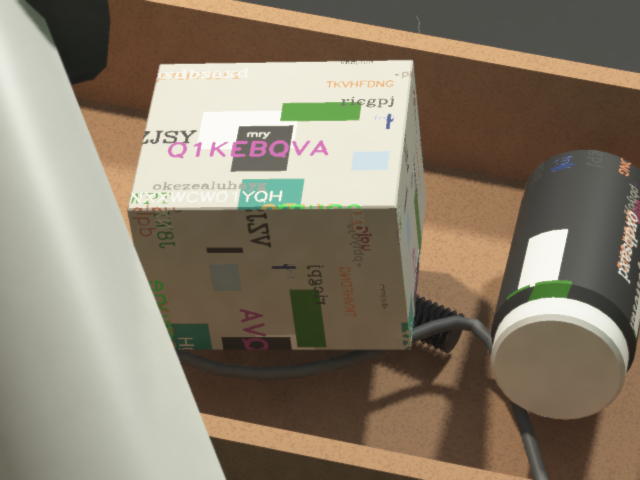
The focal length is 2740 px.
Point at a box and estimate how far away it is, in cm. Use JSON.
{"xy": [282, 204], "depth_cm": 113.9}
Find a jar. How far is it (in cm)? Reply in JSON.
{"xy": [571, 287], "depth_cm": 116.0}
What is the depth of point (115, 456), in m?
0.586
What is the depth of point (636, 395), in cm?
122.9
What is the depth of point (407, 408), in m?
1.220
